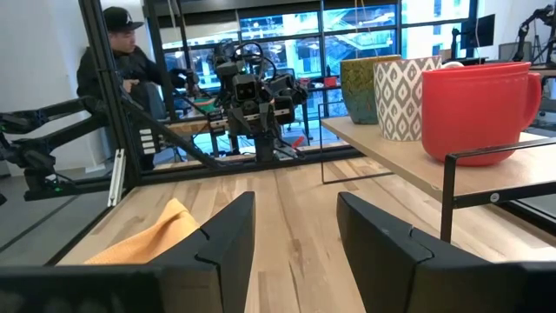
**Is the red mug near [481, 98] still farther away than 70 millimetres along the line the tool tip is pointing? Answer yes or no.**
yes

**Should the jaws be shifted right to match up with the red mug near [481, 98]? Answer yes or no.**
yes

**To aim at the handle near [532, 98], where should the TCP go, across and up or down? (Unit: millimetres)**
right 226 millimetres; up 15 millimetres

